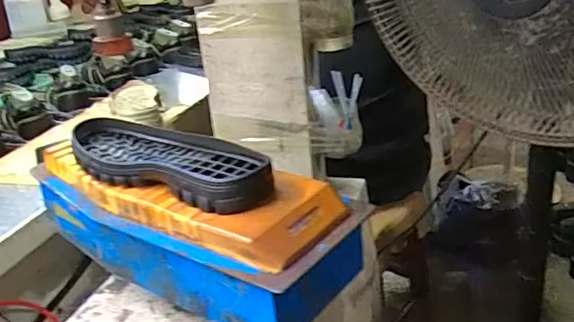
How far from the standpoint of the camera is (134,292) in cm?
69.8

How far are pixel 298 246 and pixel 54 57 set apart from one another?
1664mm

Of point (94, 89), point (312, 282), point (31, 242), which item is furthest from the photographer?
point (94, 89)

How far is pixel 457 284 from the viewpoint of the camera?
5.483ft

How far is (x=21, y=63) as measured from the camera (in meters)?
1.846

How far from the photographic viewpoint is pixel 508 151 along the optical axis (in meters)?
2.145

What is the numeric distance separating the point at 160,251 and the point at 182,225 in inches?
1.62

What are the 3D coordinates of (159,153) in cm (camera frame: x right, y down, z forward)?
(-15.9, -1.0, 67.0)

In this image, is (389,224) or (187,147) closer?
(187,147)

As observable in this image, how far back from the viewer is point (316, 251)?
1.682ft

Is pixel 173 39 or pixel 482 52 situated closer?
pixel 482 52

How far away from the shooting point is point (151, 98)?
1232 mm

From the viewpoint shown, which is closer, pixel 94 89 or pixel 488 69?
pixel 488 69

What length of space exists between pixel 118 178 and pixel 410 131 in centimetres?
74.4

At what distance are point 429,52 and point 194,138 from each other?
1.016 feet

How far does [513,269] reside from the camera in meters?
1.696

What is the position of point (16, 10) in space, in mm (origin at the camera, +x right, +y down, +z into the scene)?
(-1159, -645, 2298)

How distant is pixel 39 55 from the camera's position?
187.6 centimetres

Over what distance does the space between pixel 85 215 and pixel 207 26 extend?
0.345 meters

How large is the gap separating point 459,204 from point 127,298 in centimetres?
131.4

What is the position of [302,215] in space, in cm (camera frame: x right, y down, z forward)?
(1.5, 5.5, 53.6)

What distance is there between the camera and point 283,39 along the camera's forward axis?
2.595ft

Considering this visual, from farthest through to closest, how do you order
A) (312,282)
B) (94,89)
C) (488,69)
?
(94,89), (488,69), (312,282)
